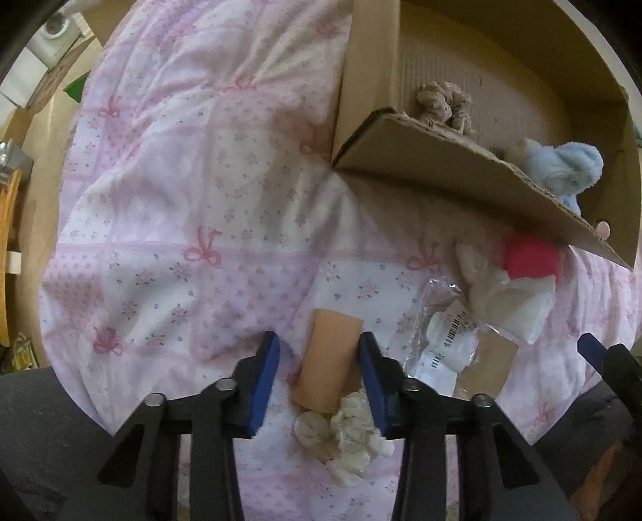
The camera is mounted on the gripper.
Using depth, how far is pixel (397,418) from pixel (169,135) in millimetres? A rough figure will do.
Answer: About 171 mm apart.
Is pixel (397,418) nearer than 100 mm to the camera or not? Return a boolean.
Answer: True
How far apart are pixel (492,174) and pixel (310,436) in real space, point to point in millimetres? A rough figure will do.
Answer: Somewhere around 137 mm.
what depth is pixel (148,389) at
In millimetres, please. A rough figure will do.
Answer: About 106 mm.
